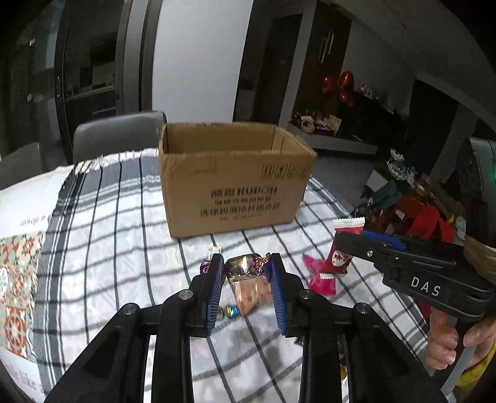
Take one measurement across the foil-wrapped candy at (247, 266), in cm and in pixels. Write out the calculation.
Actual span: about 1.7 cm
Opposite edges: (247, 254), (247, 279)
Span in pixels = 279 - 254 = 25 px
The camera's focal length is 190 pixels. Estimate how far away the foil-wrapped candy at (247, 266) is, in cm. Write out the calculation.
Distance from the camera = focal length * actual span / span in pixels = 190 * 1.7 / 25 = 12.9 cm
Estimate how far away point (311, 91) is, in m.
2.078
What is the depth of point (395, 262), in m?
0.083
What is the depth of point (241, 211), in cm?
30.6
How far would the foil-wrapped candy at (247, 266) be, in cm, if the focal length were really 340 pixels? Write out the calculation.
Distance from the camera = focal length * actual span / span in pixels = 340 * 1.7 / 25 = 23.1 cm
